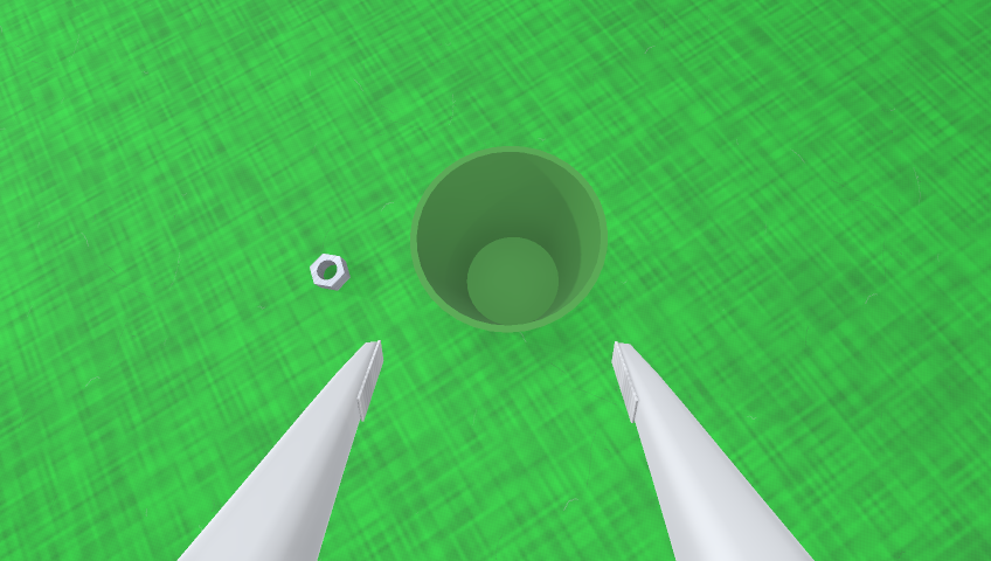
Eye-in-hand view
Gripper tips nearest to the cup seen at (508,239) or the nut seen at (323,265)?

the cup

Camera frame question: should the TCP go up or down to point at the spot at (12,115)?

up

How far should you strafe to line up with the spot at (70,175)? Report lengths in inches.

11.5 inches to the left

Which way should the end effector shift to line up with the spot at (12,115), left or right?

left

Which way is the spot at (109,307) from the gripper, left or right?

left

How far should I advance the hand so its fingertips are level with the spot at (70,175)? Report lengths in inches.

8.1 inches

